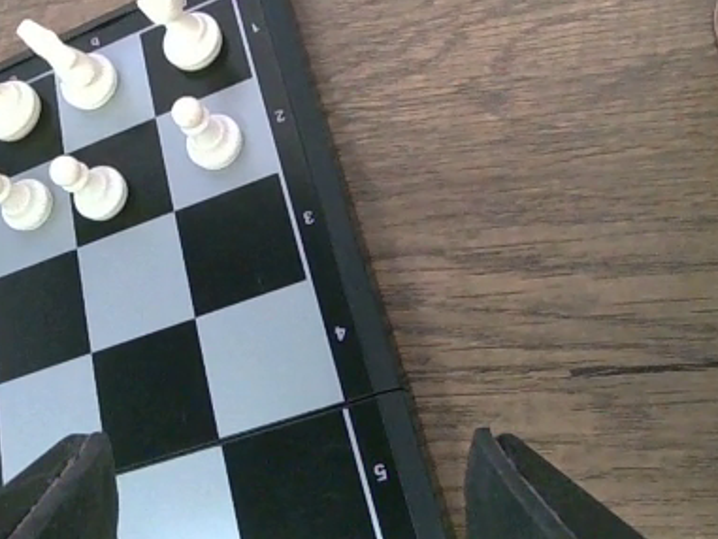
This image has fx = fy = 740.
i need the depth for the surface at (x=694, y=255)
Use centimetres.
18.3cm.
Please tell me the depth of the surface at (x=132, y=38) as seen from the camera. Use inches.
I'd estimate 8.7in.
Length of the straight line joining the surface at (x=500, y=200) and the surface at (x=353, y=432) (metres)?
Best guess: 0.071m.
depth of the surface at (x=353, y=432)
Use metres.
It's 0.174m away.
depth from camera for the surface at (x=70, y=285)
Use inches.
7.9in or so.
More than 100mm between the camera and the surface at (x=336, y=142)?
Yes.
